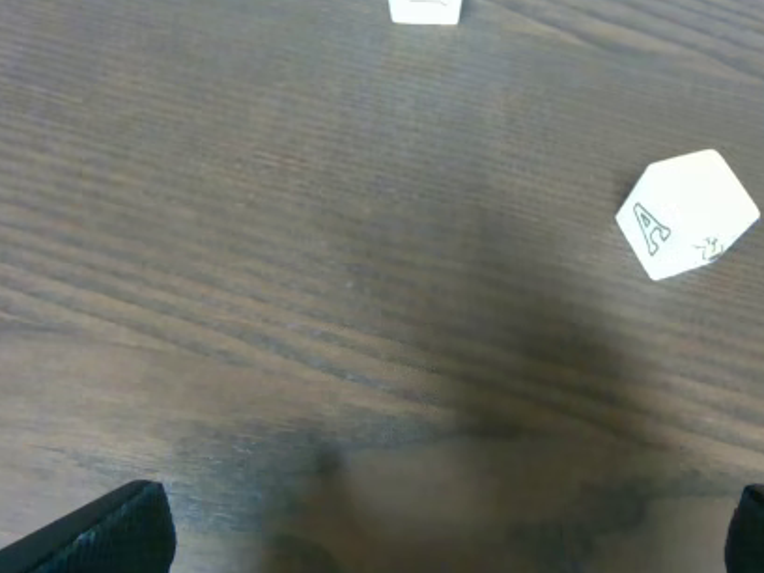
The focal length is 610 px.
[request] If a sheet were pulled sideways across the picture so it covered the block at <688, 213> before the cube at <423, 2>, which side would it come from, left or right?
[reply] right
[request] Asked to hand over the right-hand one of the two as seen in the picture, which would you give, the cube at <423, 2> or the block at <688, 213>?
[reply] the block
